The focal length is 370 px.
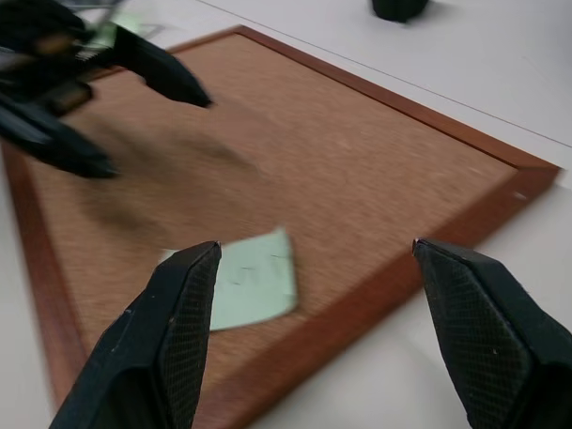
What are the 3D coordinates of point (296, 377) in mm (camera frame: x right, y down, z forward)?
(4, 67, 149)

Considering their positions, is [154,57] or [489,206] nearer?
[489,206]

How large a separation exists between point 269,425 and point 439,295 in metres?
0.10

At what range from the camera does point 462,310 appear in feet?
0.25

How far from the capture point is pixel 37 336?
0.18 m

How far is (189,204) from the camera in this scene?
232 millimetres

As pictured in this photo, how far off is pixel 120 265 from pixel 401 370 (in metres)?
0.15

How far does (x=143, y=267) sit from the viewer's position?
0.20 metres

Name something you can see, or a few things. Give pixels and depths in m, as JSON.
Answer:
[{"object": "note", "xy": [247, 281], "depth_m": 0.185}]

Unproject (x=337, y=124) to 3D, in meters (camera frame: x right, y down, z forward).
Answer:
(0.039, -0.069, 0.283)

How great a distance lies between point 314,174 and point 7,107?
0.17m

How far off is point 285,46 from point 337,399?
0.36 m

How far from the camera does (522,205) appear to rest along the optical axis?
0.677 ft

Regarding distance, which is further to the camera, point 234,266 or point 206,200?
point 206,200

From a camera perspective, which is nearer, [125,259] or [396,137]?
[125,259]

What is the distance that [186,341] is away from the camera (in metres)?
0.07

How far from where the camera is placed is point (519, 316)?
2.51 inches

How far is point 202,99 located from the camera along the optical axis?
0.23 m
